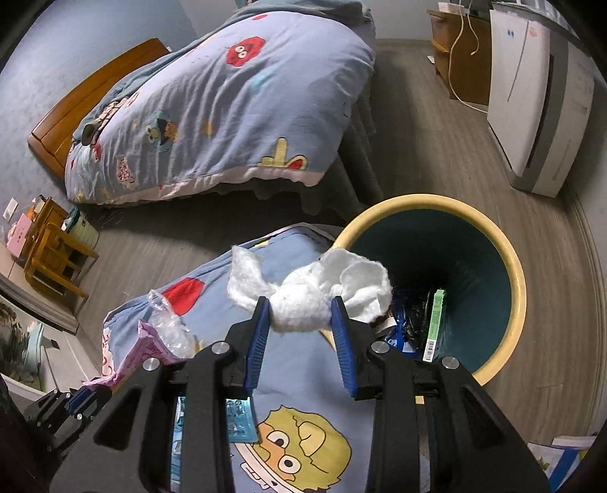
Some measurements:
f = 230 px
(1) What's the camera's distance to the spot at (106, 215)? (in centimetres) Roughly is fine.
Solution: Approx. 127 cm
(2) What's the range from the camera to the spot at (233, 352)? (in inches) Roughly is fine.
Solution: Approx. 3 in
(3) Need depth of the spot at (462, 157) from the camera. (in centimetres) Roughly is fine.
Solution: Approx. 63 cm
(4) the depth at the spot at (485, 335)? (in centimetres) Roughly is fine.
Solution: Approx. 23 cm
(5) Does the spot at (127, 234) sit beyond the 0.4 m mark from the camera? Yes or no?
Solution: Yes
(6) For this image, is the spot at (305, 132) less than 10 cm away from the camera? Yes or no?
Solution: No
